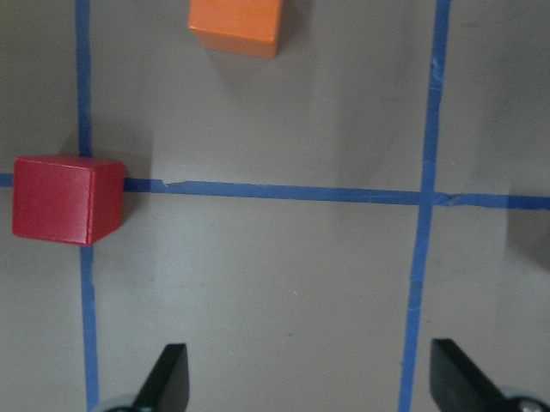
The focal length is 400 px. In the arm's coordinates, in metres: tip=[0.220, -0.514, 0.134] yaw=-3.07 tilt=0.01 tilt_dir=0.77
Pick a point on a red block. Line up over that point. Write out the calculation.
Red block: pixel (67, 196)
Spot straight below the gripper: (295, 266)
Error right in the image ≈ -0.138 m
Error up in the image ≈ 0.059 m
Image right, in the arm's axes = (cos(yaw), sin(yaw)) = (cos(-3.07), sin(-3.07)) = (-0.997, -0.072)
Image up, in the arm's axes = (-sin(yaw), cos(yaw)) = (0.072, -0.997)
Move = error right × image right + error up × image up = -0.138 × (-0.997, -0.072) + 0.059 × (0.072, -0.997) = (0.142, -0.049) m
Goal = tip + move = (0.220, -0.514) + (0.142, -0.049) = (0.362, -0.563) m
Distance to move = √(0.142² + (-0.049)²) = 0.150 m
Lined up before the move (within 0.02 m)? 0.150 ≥ 0.02, so no
